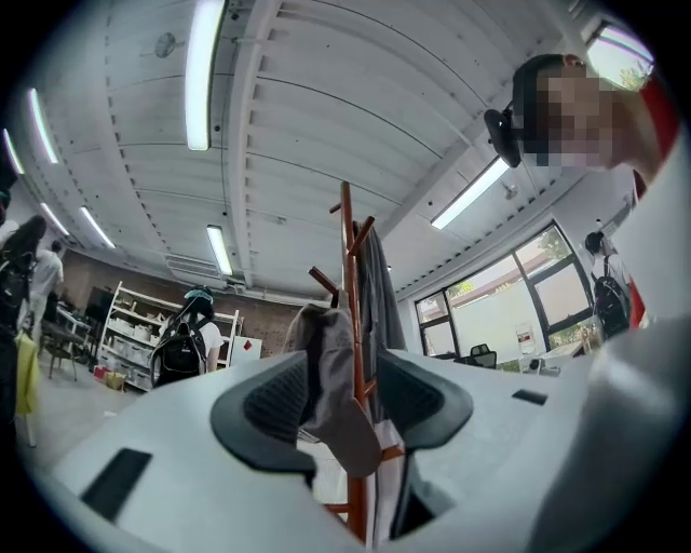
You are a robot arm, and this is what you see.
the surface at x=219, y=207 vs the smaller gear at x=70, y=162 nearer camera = no smaller gear visible
grey garment (x, y) = x=329, y=368
the surface at x=461, y=247 camera depth (feet) = 9
Euclidean the surface at x=391, y=233–the surface at x=339, y=194 (feet) = 3
